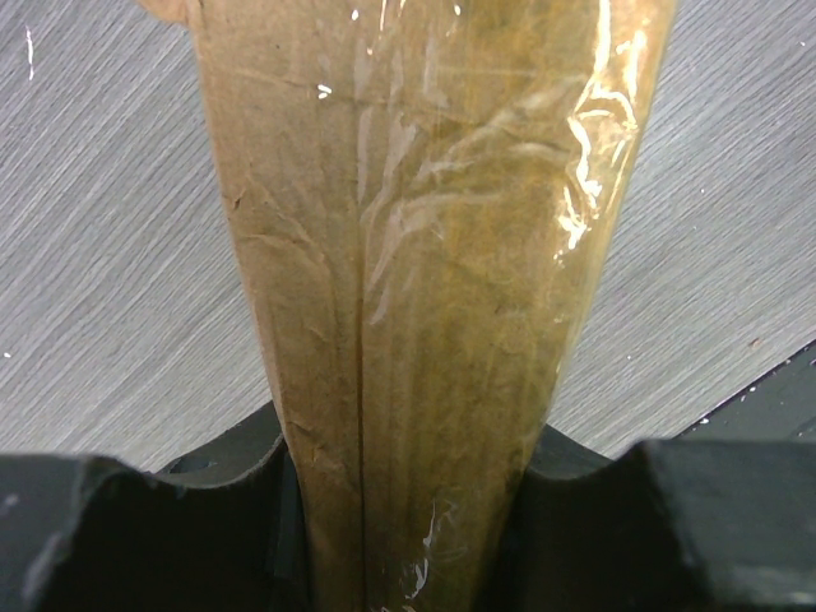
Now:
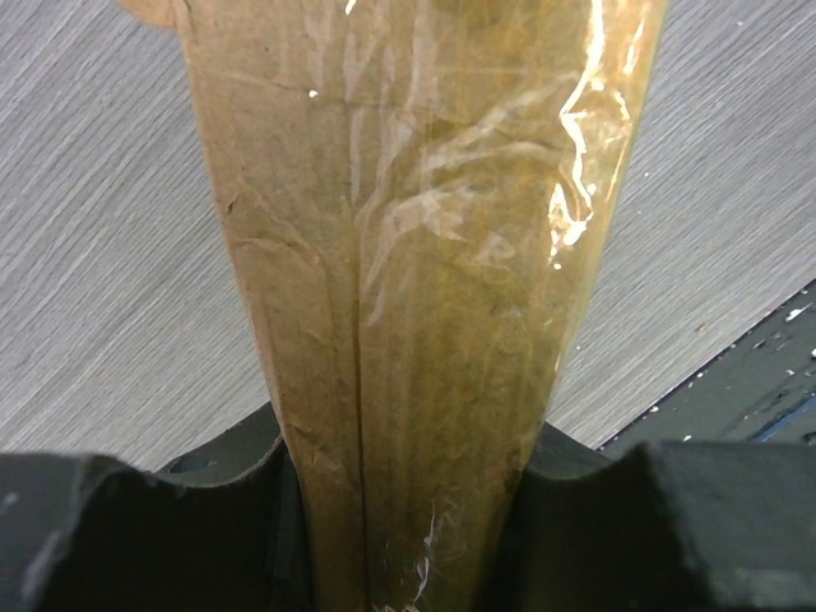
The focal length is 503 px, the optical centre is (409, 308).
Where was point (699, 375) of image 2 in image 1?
[751, 389]
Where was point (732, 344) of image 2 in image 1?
[787, 360]
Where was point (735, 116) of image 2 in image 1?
[795, 134]
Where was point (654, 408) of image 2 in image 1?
[704, 420]
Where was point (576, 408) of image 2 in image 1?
[625, 417]
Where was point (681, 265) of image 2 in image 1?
[736, 280]
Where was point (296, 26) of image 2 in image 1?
moved
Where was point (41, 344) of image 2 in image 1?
[131, 336]
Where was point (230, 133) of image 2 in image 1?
moved
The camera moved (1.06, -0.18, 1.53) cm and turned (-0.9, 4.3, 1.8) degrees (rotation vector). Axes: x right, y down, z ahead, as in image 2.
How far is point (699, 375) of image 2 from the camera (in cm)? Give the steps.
In image 1: (751, 389)
Lens distortion: small
Corrected for the turn = (751, 389) rotated by (0.9, -4.3, -1.8) degrees = (700, 368)
Parallax in y = 368 − 375 = -7 px, too small to triangulate
Depth ≈ 27.6 cm
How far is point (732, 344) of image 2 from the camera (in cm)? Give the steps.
In image 1: (787, 360)
Lens distortion: small
Corrected for the turn = (787, 360) rotated by (0.9, -4.3, -1.8) degrees = (732, 339)
Parallax in y = 339 − 344 = -5 px, too small to triangulate
Depth ≈ 27.2 cm
